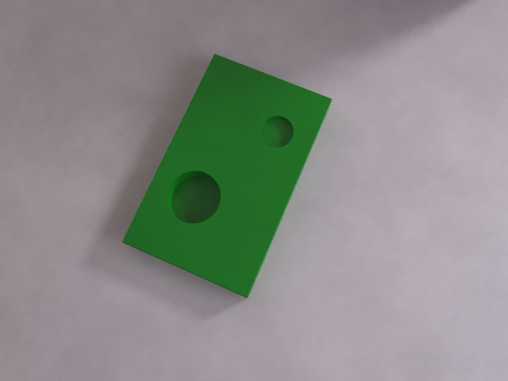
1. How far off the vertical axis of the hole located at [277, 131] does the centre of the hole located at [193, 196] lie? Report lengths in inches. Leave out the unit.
2
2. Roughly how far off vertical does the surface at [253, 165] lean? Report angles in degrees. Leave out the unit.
90
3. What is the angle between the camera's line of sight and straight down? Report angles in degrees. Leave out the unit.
13
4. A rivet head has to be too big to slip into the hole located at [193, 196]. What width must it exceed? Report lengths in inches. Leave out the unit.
1
